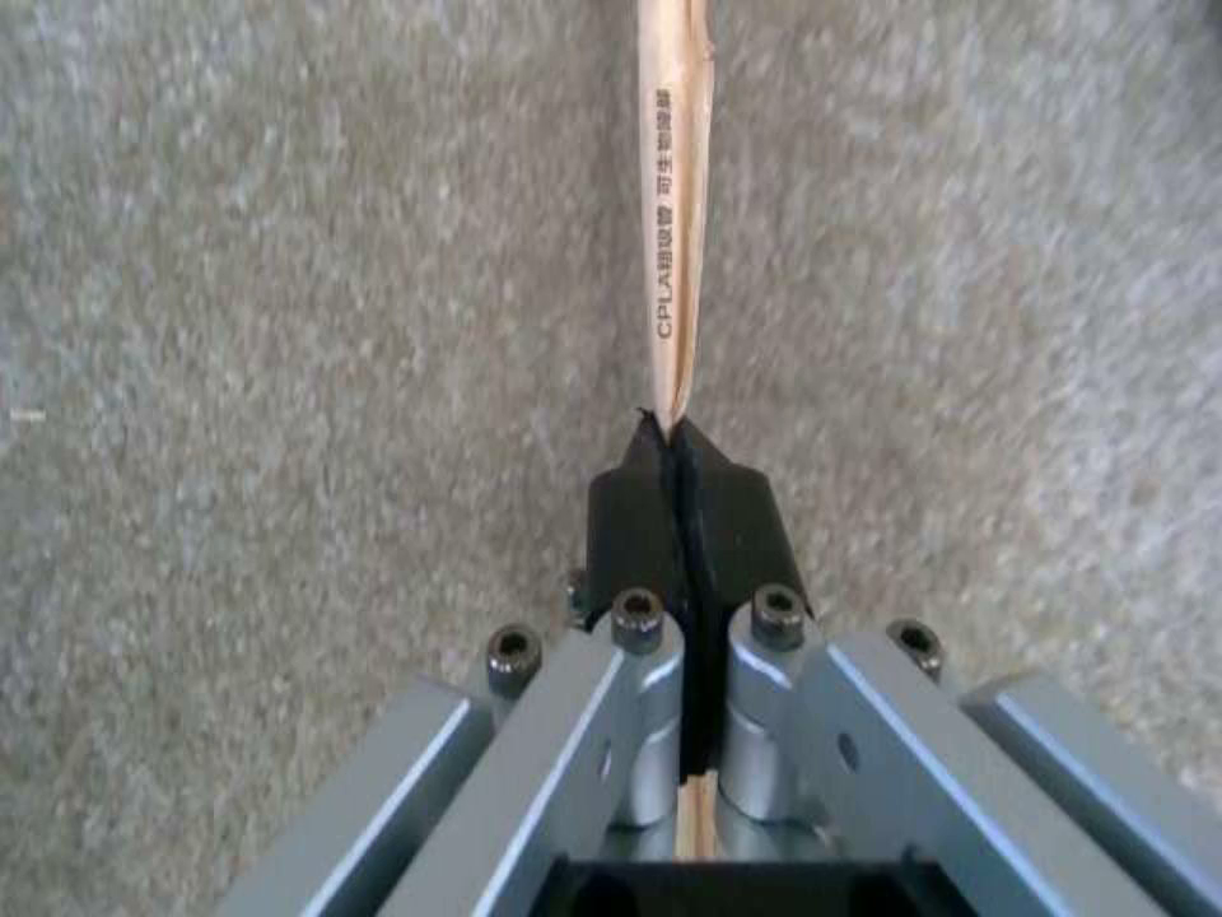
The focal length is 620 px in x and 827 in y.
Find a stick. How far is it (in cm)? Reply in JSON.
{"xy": [674, 190], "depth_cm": 12.5}
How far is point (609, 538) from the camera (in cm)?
10.7
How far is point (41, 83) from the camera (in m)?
0.132
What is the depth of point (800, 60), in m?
0.144
